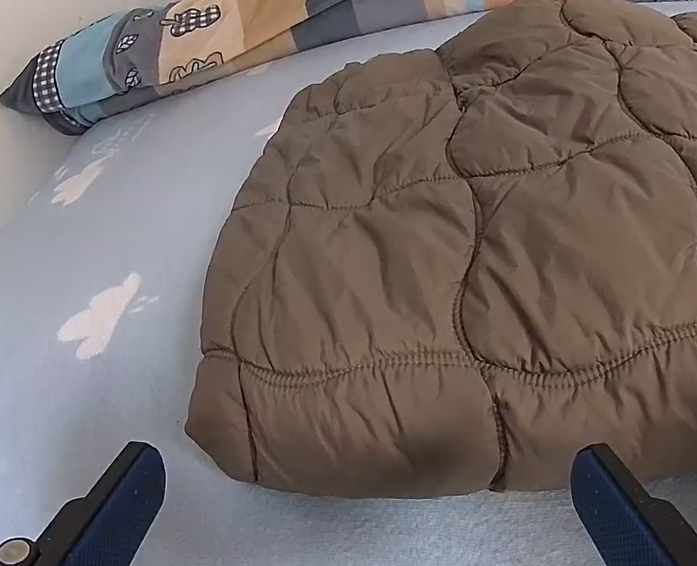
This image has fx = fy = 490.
- Where in the image do you see the light-blue cloud-print bedsheet, and how far from the camera (in m)? (Use 'None' if it's out of view.)
- (72, 285), 0.451 metres
